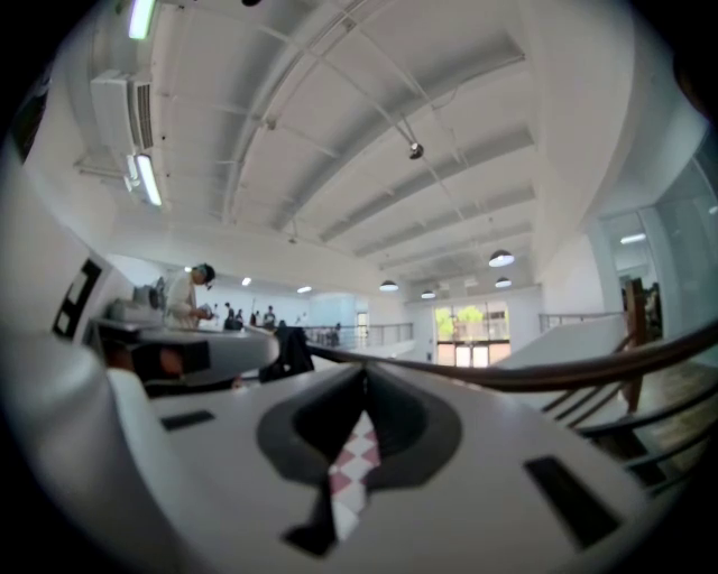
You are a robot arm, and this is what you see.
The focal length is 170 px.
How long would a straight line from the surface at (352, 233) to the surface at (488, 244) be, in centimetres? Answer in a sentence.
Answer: The distance of the surface at (352, 233) from the surface at (488, 244) is about 432 centimetres.
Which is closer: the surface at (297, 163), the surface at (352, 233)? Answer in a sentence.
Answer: For the surface at (297, 163) versus the surface at (352, 233), closer to the camera is the surface at (297, 163).
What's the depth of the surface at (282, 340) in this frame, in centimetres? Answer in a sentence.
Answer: From the viewpoint of this photo, the surface at (282, 340) is 101 centimetres away.
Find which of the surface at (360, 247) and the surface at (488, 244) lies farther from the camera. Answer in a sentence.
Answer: Seen from the camera, of the surface at (360, 247) and the surface at (488, 244) the further one is the surface at (360, 247).
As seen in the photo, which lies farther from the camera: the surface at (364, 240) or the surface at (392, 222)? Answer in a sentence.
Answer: Comparing the surface at (364, 240) with the surface at (392, 222), the object at greater depth is the surface at (364, 240).
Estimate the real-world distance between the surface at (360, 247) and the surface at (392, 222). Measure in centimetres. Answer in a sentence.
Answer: The distance separating the surface at (360, 247) and the surface at (392, 222) is roughly 183 centimetres.
